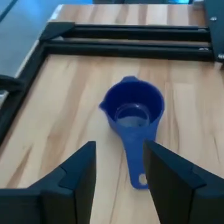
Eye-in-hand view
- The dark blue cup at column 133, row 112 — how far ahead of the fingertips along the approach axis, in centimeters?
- Approx. 17.1 cm.
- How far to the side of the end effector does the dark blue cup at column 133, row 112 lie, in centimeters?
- Roughly 3.7 cm right.
